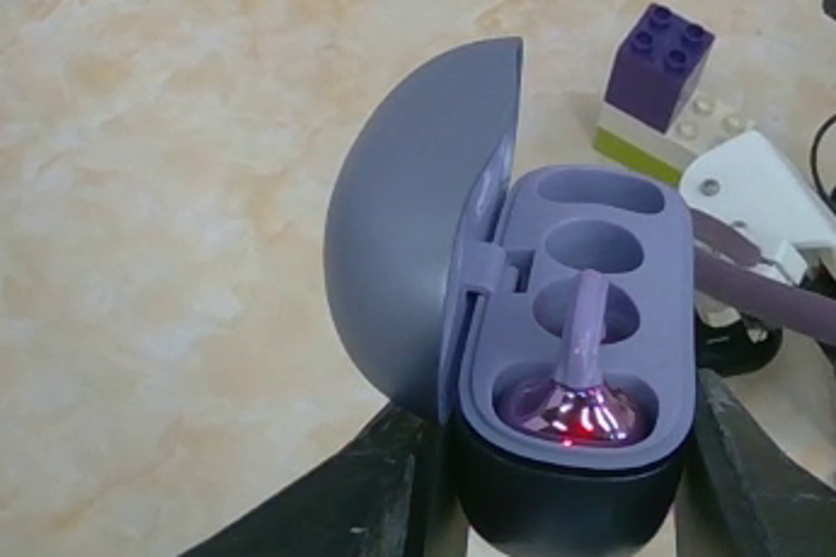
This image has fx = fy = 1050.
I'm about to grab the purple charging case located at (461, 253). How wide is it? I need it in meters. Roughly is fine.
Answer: 0.06
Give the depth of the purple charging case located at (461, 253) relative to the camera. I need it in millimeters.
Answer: 121
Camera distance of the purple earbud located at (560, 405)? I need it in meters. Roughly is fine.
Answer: 0.12
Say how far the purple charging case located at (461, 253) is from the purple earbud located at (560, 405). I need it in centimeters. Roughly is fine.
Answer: 2
